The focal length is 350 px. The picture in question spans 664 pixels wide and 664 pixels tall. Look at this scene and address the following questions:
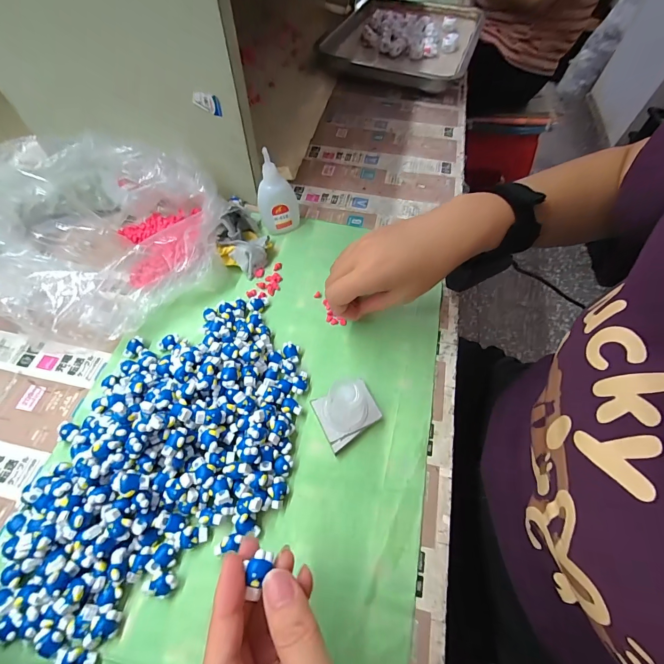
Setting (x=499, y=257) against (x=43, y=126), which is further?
(x=43, y=126)

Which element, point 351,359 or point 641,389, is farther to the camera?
point 351,359

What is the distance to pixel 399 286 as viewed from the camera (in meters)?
0.29

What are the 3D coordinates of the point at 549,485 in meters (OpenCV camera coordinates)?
(0.135, 0.095, 0.216)

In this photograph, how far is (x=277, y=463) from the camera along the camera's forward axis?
273 mm

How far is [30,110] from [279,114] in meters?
0.31

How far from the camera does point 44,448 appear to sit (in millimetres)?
291

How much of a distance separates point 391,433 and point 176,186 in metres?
0.36

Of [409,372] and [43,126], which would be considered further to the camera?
[43,126]

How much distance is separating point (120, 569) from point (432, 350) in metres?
0.30

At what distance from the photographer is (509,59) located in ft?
2.25

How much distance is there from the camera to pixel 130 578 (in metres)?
0.24

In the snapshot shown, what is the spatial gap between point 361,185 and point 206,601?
1.496 ft

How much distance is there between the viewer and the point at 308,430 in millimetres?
297

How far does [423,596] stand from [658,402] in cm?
18.9

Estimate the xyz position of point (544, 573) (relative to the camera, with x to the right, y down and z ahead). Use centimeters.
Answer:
(15.0, 17.0, 24.4)

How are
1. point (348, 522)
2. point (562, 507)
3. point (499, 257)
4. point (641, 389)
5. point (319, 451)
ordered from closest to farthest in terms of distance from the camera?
point (641, 389) < point (562, 507) < point (348, 522) < point (319, 451) < point (499, 257)

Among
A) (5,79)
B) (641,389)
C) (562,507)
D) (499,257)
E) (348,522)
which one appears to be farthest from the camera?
(5,79)

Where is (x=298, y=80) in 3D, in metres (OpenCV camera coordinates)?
(-0.053, -0.398, 0.549)

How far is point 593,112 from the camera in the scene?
1335mm

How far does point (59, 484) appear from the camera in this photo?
0.811ft

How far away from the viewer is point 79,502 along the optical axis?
24.2cm

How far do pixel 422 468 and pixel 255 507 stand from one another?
132mm
